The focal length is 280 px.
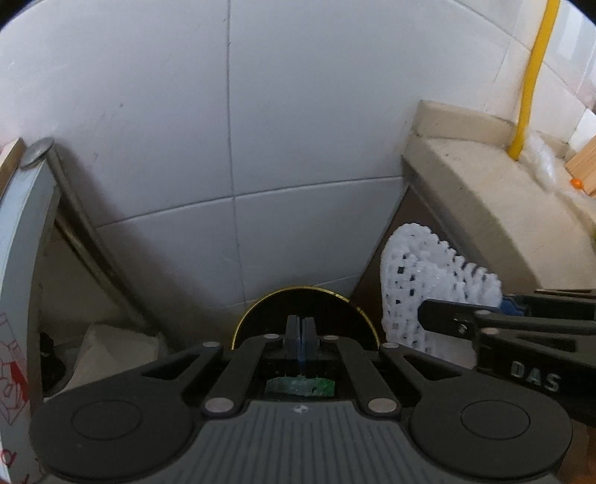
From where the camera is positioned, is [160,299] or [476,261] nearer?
[476,261]

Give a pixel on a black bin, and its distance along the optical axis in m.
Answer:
(261, 313), 0.441 m

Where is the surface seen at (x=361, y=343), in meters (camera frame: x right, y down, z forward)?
(0.104, 0.143, 0.443)

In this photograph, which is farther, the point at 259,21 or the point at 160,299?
the point at 160,299

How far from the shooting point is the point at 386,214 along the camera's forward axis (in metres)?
0.397

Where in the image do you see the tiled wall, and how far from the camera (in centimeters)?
(298, 130), 24.5 centimeters

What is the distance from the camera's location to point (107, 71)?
0.437ft

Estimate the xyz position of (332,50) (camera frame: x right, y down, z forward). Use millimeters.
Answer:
(28, -173, 184)

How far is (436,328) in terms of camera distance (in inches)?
5.11

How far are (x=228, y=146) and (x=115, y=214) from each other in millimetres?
139

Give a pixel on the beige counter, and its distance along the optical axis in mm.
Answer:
(484, 194), 222 mm

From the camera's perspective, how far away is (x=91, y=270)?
24.0 centimetres

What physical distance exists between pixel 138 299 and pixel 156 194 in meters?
0.180

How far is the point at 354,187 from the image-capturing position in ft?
1.094

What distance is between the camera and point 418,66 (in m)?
0.210

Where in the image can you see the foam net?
(421,276)

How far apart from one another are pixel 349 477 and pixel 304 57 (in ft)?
0.820

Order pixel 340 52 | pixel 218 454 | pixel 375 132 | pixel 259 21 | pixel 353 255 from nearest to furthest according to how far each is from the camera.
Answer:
pixel 218 454 < pixel 259 21 < pixel 340 52 < pixel 375 132 < pixel 353 255

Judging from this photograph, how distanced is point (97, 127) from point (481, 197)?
0.347m

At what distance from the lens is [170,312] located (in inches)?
16.64

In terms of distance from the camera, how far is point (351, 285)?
1.826ft
